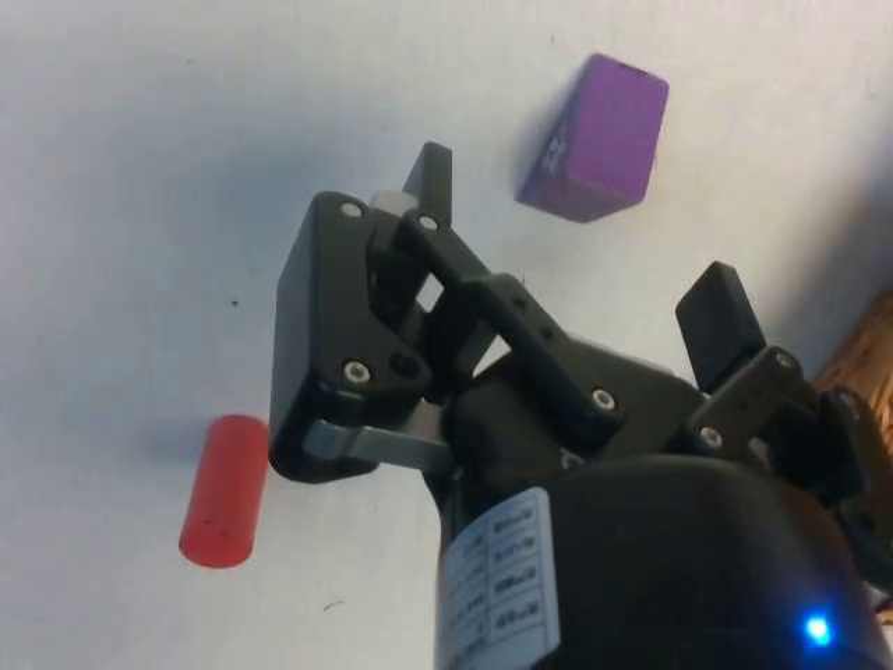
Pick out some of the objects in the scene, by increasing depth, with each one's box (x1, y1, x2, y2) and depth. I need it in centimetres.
- purple block: [518, 54, 668, 222], 26.7 cm
- red cylinder: [180, 415, 268, 568], 33.2 cm

